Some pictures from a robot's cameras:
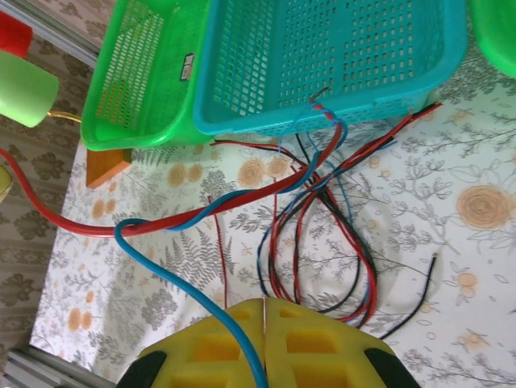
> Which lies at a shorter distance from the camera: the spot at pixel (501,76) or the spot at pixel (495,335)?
The spot at pixel (495,335).
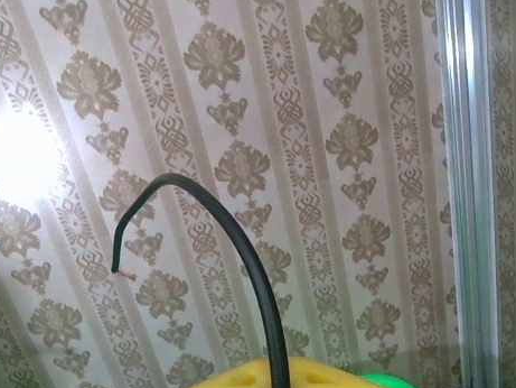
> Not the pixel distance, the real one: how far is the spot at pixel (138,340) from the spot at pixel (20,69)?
About 358 millimeters.
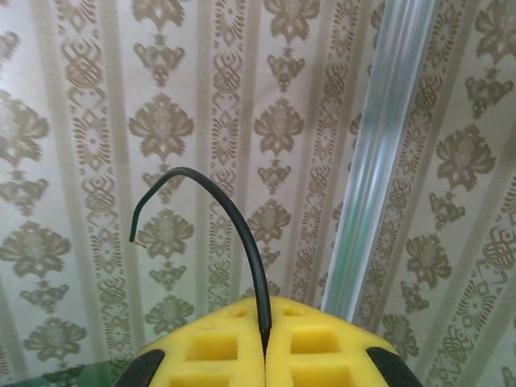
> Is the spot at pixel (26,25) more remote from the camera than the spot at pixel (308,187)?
No.
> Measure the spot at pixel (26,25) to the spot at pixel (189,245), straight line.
About 282 millimeters.
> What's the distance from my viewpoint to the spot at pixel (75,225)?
About 350 millimeters.
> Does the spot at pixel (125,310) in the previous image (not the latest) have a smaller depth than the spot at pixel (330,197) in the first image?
No.
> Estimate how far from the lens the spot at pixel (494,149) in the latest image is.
About 314 millimeters.
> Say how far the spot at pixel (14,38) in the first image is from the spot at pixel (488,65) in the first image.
About 685 millimeters.
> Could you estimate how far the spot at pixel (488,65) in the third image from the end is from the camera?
About 300 millimeters.
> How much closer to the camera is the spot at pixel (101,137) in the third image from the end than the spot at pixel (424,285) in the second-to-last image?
100 millimeters.
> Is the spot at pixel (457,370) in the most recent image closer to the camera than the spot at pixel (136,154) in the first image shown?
Yes.
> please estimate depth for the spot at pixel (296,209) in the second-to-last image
About 564 millimeters.
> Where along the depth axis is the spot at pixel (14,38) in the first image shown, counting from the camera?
About 523 millimeters.
